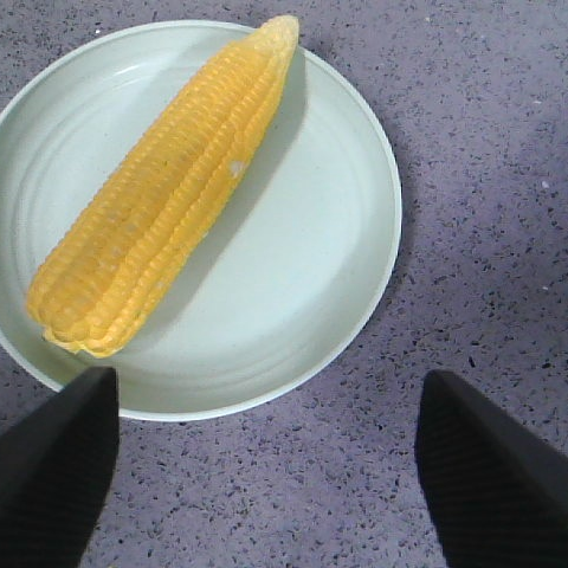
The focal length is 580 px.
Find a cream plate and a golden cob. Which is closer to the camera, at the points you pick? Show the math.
Cream plate: pixel (282, 284), depth ≈ 27.2 cm
Golden cob: pixel (96, 290), depth ≈ 22.5 cm
Depths: 22.5 < 27.2
Closer to the camera: golden cob
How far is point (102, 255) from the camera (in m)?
0.228
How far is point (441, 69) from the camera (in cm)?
32.0
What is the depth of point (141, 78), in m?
0.302
